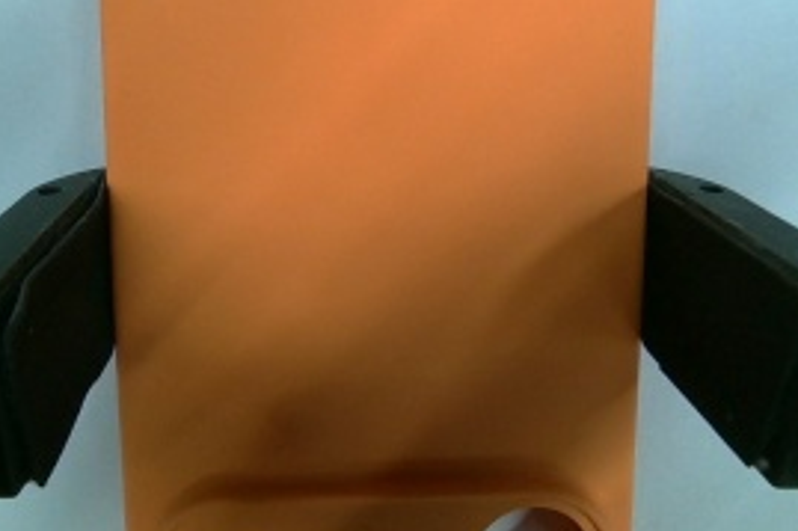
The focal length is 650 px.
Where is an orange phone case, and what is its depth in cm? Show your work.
Position in the image: (378, 7)
Edge pixels: (114, 207), (642, 207)
Apparent size = 642 - 114 = 528 px
True size ≈ 6.9 cm
Distance from the camera = focal length × true size / apparent size = 650 × 6.9 / 528 = 8.5 cm
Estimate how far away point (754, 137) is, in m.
0.10
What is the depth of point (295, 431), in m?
0.09
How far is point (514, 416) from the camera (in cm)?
8.7
